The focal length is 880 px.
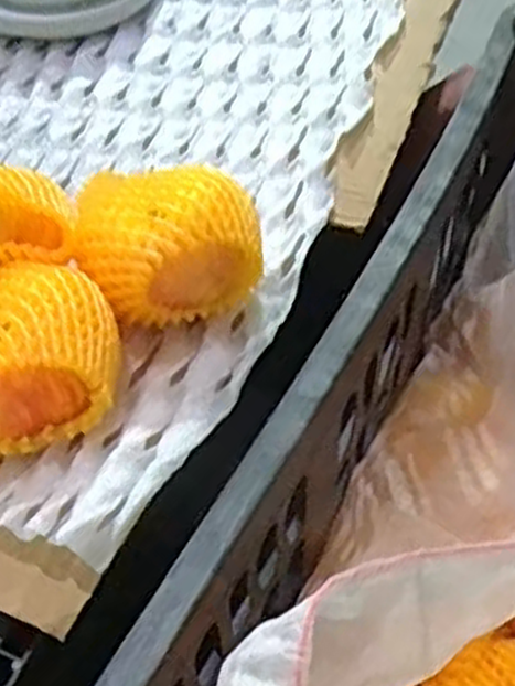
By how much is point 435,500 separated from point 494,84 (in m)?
0.226

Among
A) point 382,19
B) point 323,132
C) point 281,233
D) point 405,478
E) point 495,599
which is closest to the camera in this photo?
point 495,599

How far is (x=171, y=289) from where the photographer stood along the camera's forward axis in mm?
405

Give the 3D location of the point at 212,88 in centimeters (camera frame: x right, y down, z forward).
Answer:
(-3.0, -16.6, 58.5)

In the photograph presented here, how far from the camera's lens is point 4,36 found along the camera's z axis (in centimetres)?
64.5

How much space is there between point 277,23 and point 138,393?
344 millimetres

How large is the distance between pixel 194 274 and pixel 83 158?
0.560 feet

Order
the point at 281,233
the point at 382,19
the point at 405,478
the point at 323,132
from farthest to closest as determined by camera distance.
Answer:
1. the point at 382,19
2. the point at 323,132
3. the point at 281,233
4. the point at 405,478

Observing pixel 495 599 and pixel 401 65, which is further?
pixel 401 65

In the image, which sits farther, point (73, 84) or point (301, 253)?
point (73, 84)

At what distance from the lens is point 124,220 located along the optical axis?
0.413 metres

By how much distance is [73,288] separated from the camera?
0.378 meters

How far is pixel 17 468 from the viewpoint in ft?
1.217

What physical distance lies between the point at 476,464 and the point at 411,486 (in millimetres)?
52

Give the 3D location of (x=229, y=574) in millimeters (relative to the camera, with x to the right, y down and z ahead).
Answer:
(-10, 87, 324)

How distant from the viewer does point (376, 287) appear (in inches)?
15.69

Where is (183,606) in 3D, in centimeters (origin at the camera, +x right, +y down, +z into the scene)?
(-2.6, 9.2, 30.1)

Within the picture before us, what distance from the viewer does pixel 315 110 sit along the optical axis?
1.802 ft

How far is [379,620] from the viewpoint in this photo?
30.2 centimetres

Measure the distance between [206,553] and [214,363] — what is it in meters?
0.118

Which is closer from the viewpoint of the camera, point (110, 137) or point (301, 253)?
point (301, 253)

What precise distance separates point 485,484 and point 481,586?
5.26 inches

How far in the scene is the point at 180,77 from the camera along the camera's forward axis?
0.595m
